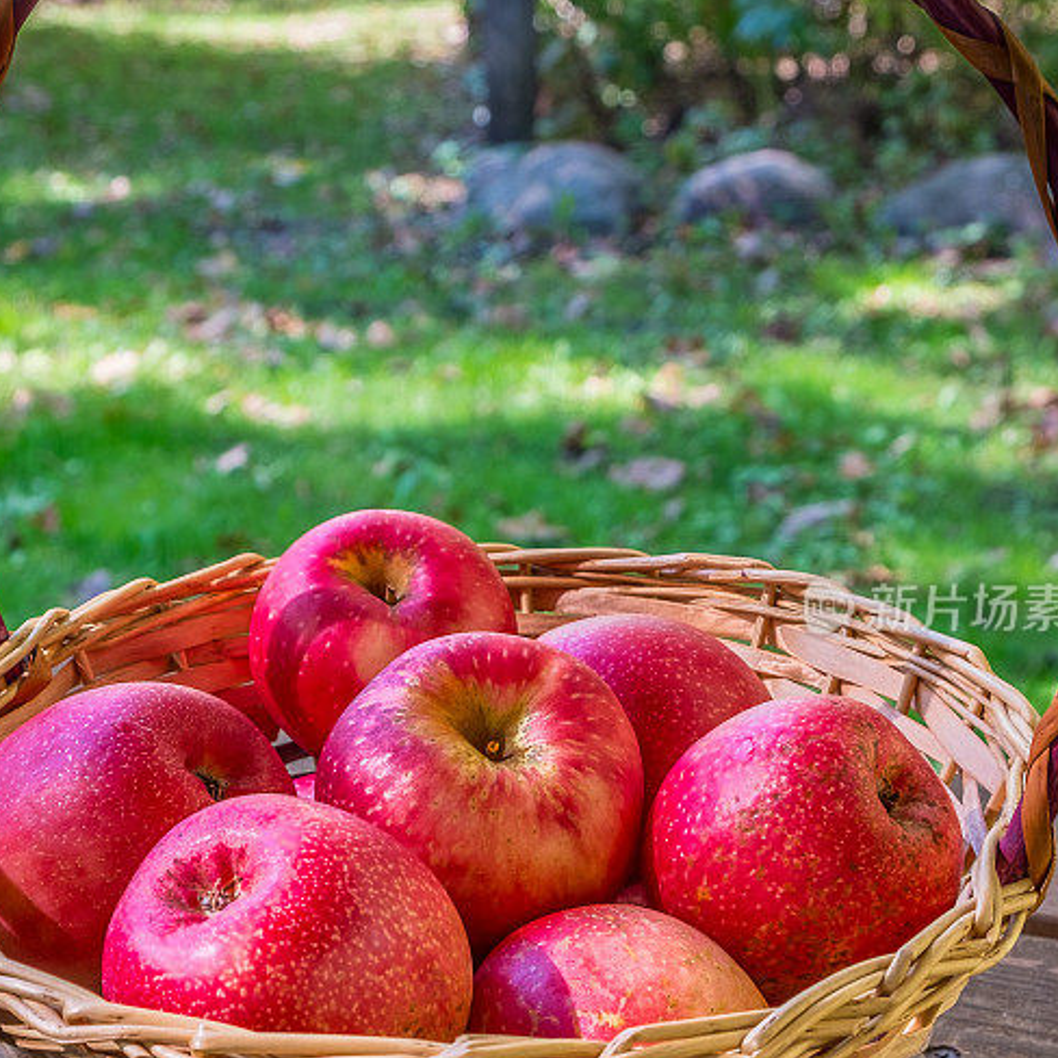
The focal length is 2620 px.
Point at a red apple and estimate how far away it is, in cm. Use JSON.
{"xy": [289, 929], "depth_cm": 59.0}
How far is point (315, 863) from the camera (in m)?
0.60
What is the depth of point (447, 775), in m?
0.66
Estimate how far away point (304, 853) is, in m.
0.61
